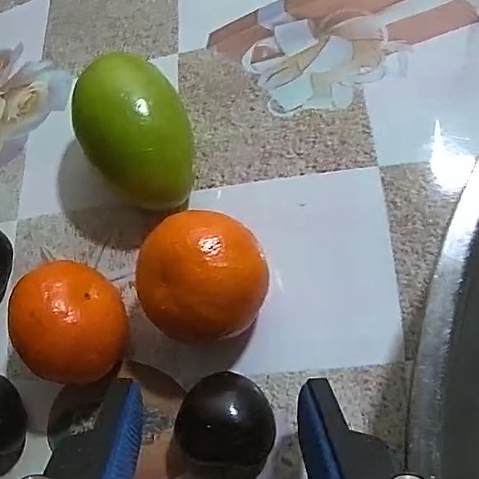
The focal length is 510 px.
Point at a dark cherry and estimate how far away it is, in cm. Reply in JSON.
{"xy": [224, 423], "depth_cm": 12.9}
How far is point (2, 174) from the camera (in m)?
0.20
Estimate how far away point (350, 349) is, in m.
0.14
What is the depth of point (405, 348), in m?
0.14
